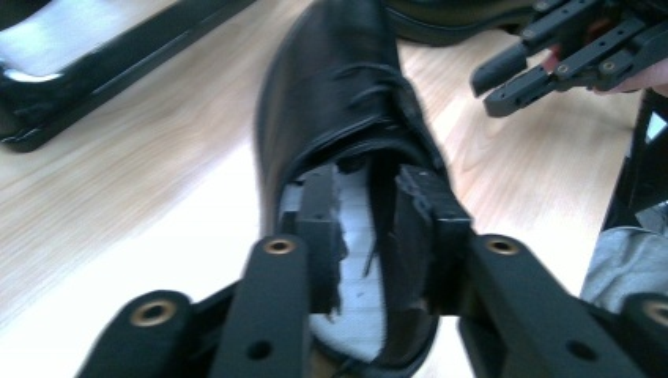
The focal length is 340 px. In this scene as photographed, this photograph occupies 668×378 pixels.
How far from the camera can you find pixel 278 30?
0.951ft

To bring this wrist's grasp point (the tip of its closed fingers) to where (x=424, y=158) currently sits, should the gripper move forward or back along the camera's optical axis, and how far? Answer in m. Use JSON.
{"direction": "forward", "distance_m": 0.024}

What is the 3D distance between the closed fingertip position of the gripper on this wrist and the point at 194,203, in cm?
14.5

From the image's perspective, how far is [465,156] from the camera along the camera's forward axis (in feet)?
0.95

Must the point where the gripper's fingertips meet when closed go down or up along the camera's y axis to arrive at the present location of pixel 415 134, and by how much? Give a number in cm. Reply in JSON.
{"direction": "up", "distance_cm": 2.4}

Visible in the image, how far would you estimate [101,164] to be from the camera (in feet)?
0.69

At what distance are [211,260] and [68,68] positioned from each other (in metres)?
0.16

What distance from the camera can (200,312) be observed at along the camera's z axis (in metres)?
0.07

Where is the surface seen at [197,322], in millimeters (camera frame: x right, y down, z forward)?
(-26, 25, 64)

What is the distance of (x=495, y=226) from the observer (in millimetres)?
270

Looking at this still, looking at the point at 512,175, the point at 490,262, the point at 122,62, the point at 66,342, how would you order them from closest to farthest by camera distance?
the point at 490,262 → the point at 66,342 → the point at 122,62 → the point at 512,175

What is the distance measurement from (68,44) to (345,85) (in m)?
0.22

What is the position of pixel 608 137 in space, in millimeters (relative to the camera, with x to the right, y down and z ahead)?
(282, -53, 348)

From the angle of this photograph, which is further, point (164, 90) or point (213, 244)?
point (164, 90)

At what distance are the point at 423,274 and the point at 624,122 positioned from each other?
415mm

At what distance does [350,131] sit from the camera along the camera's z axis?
12.2 cm

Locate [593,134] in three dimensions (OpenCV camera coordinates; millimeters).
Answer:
(262, -55, 343)

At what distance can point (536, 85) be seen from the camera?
22.1 centimetres

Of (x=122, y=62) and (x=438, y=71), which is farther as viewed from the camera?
(x=438, y=71)

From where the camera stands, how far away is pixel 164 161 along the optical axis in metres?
0.22

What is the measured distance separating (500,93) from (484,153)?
75 millimetres

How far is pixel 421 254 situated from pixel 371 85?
83 mm

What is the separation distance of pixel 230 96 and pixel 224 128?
28 mm

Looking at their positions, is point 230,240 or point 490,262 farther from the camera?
point 230,240

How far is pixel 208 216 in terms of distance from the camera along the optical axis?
21.7 cm

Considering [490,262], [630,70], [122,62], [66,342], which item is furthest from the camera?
[122,62]

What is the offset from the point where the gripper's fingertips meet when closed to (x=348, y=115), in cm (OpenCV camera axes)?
(-0.4, -3.0, 1.7)
